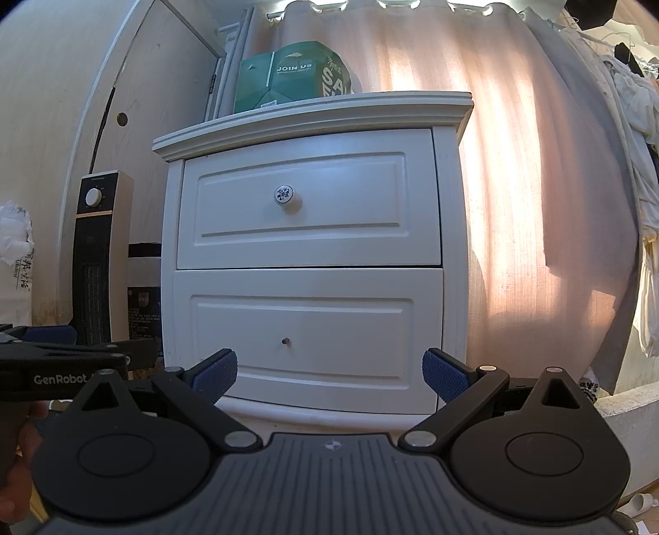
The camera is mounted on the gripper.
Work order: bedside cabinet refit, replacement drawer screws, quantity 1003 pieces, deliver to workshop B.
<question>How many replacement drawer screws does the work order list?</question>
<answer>The work order lists 1003 pieces.</answer>
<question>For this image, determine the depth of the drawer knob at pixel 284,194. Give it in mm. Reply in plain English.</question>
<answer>The drawer knob at pixel 284,194 lies at roughly 388 mm from the camera.</answer>
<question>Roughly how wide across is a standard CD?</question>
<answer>About 12 centimetres</answer>
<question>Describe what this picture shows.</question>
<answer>A black gripper is held in front of a white two-drawer cabinet, with a sunlit pinkish curtain behind it and clothes hanging at the right.</answer>
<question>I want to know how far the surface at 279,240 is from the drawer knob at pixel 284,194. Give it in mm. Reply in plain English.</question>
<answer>The 3D distance between the surface at 279,240 and the drawer knob at pixel 284,194 comes to 64 mm.</answer>
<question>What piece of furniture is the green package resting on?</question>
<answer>On top of the white cabinet</answer>
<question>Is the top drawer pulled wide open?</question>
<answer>No, it is closed.</answer>
